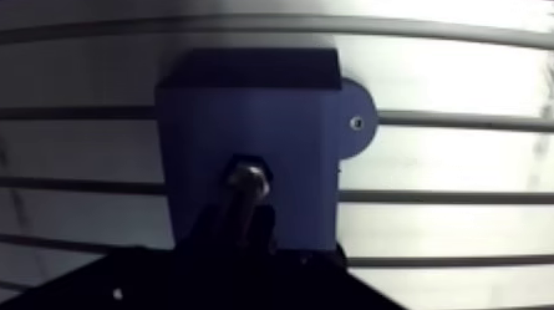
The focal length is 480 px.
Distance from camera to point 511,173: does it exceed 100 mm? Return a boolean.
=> true
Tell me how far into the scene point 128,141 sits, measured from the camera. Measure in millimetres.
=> Looks like 275 mm.
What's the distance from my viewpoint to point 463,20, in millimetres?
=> Around 226 mm.
